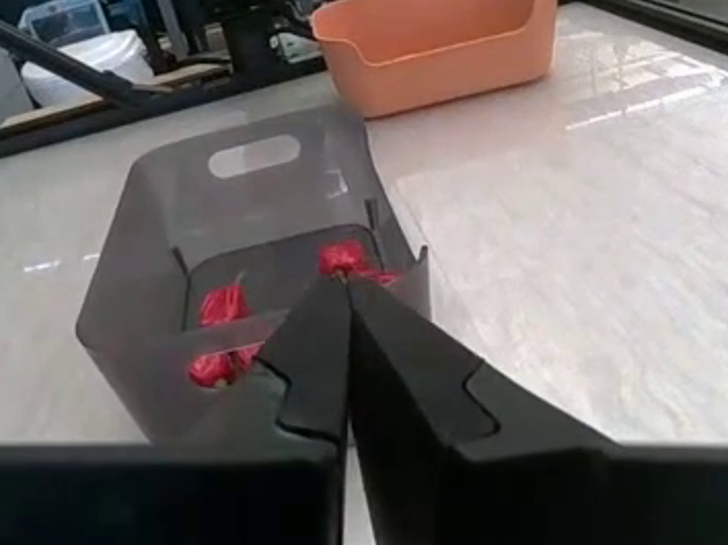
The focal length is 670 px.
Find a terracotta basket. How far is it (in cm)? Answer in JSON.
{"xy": [420, 25], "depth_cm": 65.8}
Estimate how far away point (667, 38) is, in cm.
57.7
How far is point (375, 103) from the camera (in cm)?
56.2
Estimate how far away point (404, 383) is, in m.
0.07
